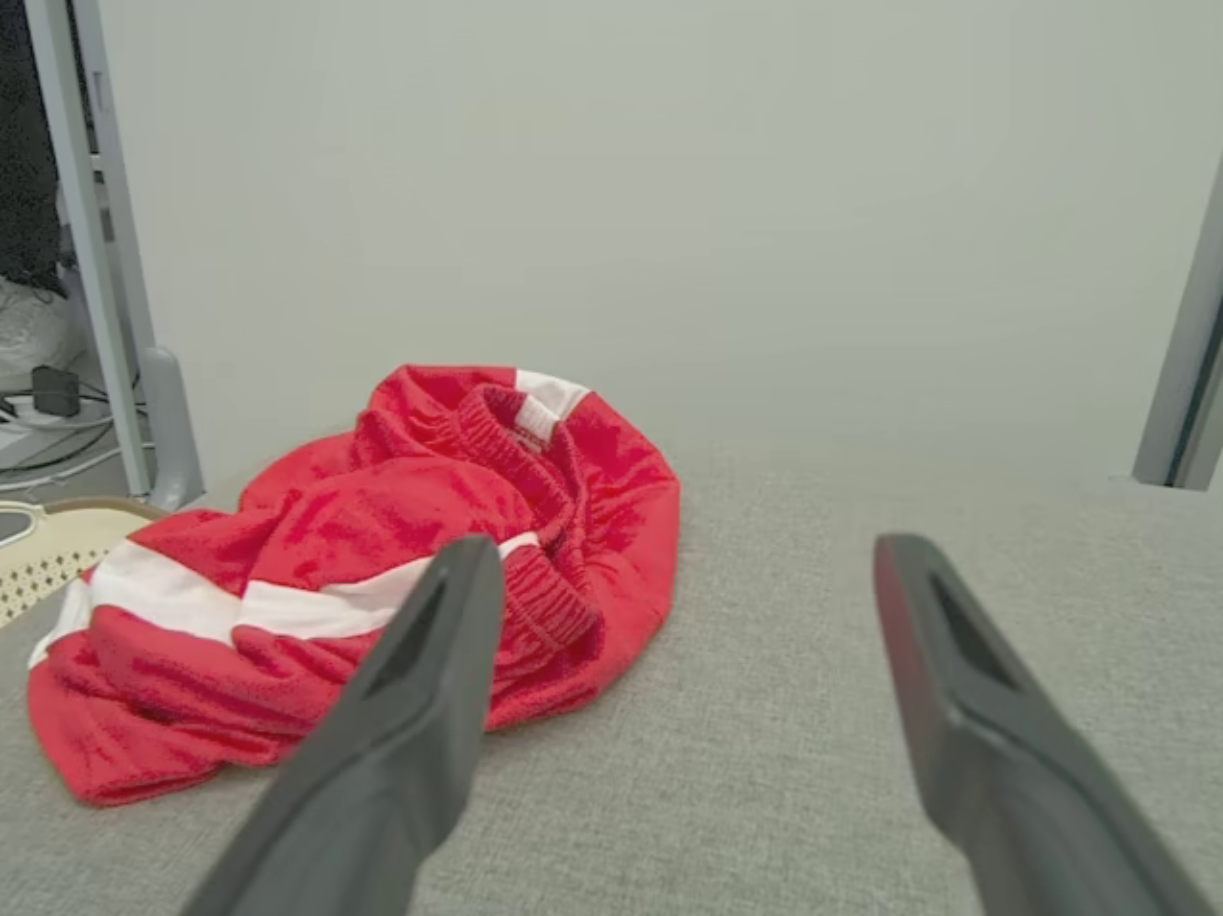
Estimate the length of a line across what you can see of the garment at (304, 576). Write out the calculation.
Actual size ≈ 23.0 cm
Edge pixels: (51, 626), (681, 503)
Apparent size = √((681 - 51)² + (626 - 503)²) = 642 px
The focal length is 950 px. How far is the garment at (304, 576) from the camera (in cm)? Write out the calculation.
Distance = focal length × actual size / apparent size = 950 × 23.0 / 642 = 34.0 cm
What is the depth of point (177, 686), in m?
0.27
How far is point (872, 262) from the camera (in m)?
0.80
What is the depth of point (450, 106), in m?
0.81
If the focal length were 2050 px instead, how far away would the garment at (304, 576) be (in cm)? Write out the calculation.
Distance = focal length × actual size / apparent size = 2050 × 23.0 / 642 = 73.4 cm
